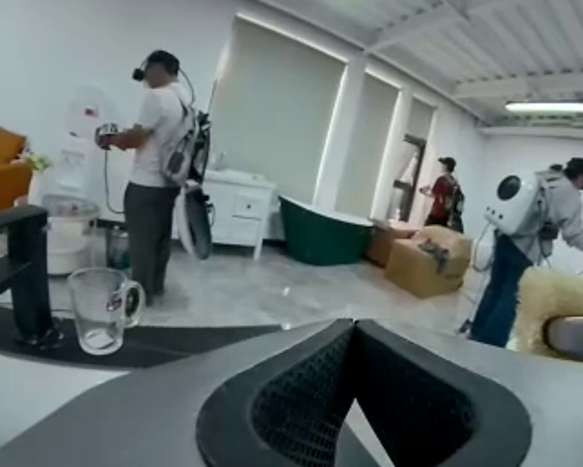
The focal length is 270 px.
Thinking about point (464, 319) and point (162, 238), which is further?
point (464, 319)

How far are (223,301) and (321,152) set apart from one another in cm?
225.9

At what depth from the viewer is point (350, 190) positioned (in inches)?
145.32

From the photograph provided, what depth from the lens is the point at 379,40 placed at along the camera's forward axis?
266.5cm

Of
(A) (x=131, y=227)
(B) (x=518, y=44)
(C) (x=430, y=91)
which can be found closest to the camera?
(A) (x=131, y=227)

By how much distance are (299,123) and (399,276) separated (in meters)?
2.14

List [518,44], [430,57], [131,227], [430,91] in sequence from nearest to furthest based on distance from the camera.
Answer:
[131,227] → [518,44] → [430,57] → [430,91]

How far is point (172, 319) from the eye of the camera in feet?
5.39

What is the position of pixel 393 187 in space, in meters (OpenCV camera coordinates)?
(1.542, -0.682, 3.918)

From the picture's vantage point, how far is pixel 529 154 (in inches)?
133.46

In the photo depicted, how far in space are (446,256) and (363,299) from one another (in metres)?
0.99

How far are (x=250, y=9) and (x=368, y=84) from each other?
71.31 inches

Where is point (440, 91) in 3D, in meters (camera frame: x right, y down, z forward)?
(2.189, -2.106, 3.331)

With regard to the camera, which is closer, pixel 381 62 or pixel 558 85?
pixel 558 85

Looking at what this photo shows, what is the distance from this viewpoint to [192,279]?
7.099ft

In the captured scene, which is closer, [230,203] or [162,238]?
[162,238]

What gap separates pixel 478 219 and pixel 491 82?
2.68 m

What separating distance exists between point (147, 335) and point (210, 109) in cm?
288.8

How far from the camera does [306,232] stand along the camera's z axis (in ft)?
9.31

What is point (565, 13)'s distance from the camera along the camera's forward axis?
1102 millimetres

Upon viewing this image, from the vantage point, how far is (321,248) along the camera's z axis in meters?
2.92

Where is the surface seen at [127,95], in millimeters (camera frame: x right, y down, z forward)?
(-1695, -1296, 2421)

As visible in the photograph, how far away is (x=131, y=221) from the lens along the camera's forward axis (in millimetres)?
1519
